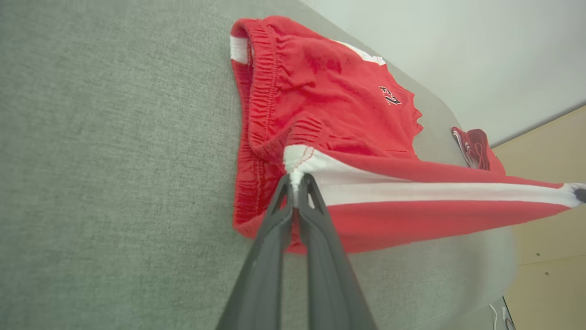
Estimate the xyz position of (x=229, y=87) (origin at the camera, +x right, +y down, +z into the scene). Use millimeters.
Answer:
(-51, -68, 174)

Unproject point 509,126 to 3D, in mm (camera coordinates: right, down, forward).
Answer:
(1034, -223, 1011)

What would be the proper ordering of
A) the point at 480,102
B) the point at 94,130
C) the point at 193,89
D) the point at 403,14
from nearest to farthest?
the point at 94,130, the point at 193,89, the point at 403,14, the point at 480,102

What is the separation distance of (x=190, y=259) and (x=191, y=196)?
37 mm

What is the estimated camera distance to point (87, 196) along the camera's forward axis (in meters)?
0.11

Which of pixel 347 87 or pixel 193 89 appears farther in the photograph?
pixel 347 87

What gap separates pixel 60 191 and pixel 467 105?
1.15 meters

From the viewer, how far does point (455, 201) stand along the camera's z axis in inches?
5.85

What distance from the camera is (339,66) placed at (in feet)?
0.81

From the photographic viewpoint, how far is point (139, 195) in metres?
0.12

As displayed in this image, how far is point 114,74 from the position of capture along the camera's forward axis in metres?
0.13

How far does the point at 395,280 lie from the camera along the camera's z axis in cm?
21.2

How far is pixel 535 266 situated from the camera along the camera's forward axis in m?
0.99

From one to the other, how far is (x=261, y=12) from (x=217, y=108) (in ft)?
0.53

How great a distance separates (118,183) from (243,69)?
0.13m

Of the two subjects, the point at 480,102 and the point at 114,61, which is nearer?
the point at 114,61

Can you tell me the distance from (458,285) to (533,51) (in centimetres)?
88.1

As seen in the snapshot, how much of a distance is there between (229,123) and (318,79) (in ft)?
0.38

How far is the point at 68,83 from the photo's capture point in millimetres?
116

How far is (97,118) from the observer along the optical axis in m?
0.12

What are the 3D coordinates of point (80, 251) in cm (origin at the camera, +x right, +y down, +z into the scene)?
(-10.3, 3.8, 10.0)

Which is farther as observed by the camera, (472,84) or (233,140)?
(472,84)

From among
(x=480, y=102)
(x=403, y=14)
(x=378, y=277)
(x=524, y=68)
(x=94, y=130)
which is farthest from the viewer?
(x=480, y=102)
